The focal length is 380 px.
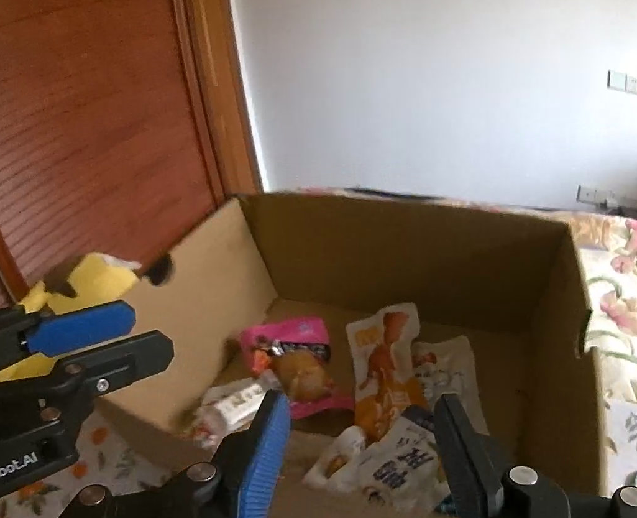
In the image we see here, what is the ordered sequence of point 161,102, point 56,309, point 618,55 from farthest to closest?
point 618,55
point 161,102
point 56,309

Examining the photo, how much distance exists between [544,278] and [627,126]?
1.698 m

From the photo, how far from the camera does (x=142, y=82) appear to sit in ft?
2.768

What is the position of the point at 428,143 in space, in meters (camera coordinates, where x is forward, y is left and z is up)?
(1.811, -0.537, 0.589)

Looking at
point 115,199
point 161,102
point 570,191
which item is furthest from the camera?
point 570,191

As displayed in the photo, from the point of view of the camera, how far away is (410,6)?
146.2 cm

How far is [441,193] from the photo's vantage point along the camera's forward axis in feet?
6.322

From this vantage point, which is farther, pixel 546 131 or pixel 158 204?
pixel 546 131

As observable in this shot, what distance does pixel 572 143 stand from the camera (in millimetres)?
1455

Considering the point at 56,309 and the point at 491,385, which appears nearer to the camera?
the point at 491,385

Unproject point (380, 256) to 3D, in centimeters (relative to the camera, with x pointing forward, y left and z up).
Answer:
(33.8, -5.4, 0.2)

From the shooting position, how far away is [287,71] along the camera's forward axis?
6.268 ft

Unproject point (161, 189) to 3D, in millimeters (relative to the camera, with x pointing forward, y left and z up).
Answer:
(973, 430, 194)

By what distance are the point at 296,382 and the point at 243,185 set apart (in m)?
1.968

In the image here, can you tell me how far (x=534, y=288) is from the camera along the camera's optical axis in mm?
282

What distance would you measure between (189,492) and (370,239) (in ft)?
0.931

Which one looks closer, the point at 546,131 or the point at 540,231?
the point at 540,231

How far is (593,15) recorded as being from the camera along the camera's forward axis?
108.5 centimetres

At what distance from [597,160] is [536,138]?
0.327 metres

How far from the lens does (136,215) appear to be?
90.5 cm

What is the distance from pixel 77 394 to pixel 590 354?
222mm

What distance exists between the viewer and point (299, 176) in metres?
2.255

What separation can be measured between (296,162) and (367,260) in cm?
196.5
